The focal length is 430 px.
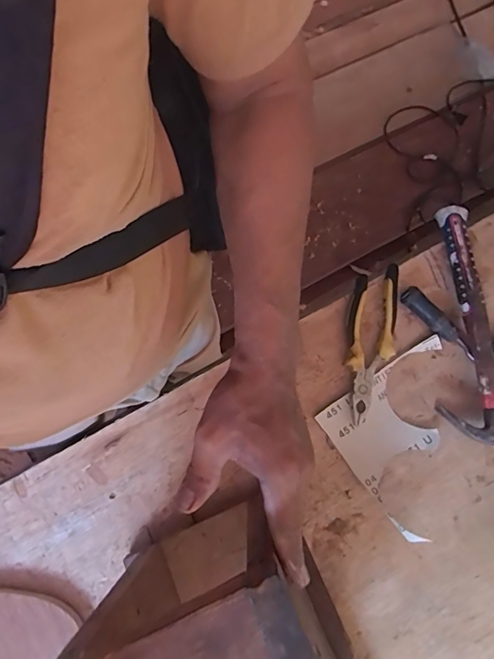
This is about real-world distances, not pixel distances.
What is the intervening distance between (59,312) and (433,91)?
166.4cm

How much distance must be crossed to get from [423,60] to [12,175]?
1814 millimetres

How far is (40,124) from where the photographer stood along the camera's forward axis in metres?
0.162

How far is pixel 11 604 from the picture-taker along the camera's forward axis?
1.656 feet

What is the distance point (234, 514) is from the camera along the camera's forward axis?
523 mm

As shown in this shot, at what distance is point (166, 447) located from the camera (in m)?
0.553

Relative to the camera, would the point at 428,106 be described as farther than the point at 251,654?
Yes

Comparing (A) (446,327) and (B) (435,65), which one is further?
(B) (435,65)

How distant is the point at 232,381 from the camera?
1.021ft

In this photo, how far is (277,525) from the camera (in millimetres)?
293

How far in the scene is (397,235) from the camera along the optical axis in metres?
1.347

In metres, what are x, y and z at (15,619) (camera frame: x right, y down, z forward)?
(-0.270, 0.338, 0.499)

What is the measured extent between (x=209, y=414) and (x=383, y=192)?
1275 mm

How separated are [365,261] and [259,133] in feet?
3.643

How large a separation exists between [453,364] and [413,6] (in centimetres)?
167.6

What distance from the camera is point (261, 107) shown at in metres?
0.306

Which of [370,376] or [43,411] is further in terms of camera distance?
[370,376]

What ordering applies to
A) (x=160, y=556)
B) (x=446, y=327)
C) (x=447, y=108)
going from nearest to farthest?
(x=160, y=556)
(x=446, y=327)
(x=447, y=108)

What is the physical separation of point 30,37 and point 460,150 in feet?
5.240

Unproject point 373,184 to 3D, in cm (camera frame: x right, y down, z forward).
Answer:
(41.1, -47.0, 138.8)

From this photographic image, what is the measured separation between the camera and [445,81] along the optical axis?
1.499 metres

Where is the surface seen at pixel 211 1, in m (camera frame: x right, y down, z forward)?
(-0.018, -0.169, 0.221)

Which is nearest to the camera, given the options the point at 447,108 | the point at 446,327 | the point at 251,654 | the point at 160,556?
the point at 251,654
